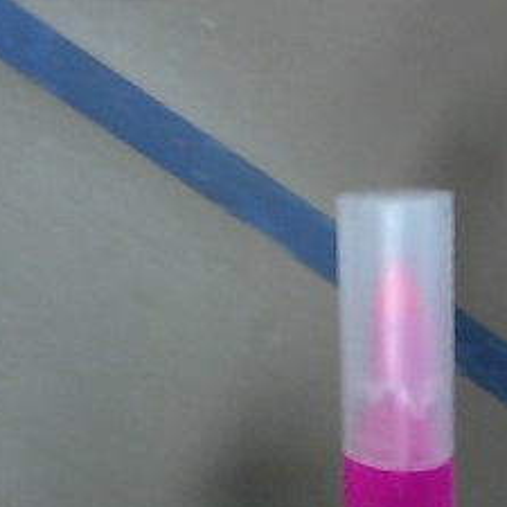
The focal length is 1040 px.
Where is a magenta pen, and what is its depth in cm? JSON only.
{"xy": [395, 235], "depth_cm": 14.5}
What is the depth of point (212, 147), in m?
0.208
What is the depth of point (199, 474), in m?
0.221
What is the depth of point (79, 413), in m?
0.217
